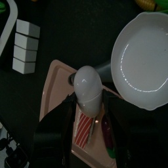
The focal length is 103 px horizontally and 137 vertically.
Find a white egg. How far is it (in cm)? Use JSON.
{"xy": [87, 87], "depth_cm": 11.8}
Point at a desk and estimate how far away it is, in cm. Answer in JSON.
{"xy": [52, 33], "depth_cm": 23.4}
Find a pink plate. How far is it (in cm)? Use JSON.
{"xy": [54, 86], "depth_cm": 24.7}
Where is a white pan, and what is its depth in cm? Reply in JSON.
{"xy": [145, 58], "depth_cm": 17.2}
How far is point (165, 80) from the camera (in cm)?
16.7
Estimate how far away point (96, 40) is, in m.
0.205
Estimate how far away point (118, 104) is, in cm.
9.9
